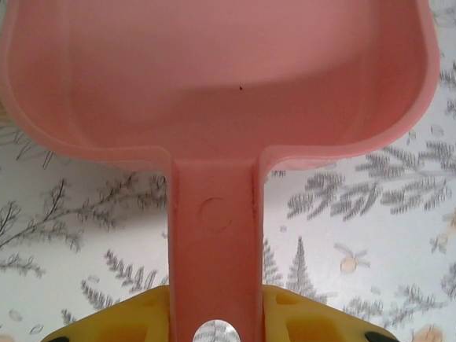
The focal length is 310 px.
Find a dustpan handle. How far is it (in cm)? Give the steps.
Location: (215, 196)
Edge pixels: (170, 269), (261, 269)
Apparent size = 261 − 170 = 91 px
Physical size ≈ 2.3 cm
Distance = focal length × physical size / apparent size = 310 × 2.3 / 91 = 7.8 cm
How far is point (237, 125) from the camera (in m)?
0.119
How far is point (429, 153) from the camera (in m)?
0.155
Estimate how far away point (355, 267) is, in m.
0.159
